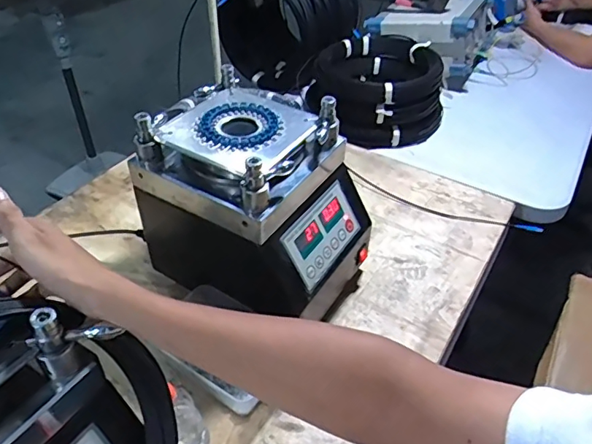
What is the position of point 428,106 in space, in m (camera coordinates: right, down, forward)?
(0.313, -0.272, 1.173)

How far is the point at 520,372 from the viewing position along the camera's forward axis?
1.717m

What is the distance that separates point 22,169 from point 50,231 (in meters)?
2.098

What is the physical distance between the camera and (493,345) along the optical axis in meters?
1.724

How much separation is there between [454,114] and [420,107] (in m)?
0.243

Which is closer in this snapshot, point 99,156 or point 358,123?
point 358,123

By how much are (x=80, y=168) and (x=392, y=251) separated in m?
1.760

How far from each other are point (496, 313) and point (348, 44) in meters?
1.036

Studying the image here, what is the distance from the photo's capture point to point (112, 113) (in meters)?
2.129

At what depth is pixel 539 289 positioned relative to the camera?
162.6cm

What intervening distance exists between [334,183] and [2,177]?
2.031m

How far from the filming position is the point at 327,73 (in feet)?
3.810

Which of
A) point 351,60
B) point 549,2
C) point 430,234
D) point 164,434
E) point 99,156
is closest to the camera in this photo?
point 164,434

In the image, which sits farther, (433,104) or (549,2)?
(549,2)

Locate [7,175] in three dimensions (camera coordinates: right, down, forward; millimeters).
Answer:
(-1288, -207, 2229)

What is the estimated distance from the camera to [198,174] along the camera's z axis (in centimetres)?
66.2

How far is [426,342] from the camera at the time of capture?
0.744 meters

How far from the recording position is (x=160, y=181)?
658mm

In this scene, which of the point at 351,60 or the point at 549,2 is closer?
the point at 351,60

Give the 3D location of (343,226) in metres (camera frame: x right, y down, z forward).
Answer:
(0.070, 0.007, 0.736)

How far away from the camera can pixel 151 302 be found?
1.280 ft

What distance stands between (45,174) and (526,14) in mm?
2008

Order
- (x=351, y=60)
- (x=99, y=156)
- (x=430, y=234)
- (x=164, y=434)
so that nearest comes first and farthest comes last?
(x=164, y=434), (x=430, y=234), (x=351, y=60), (x=99, y=156)
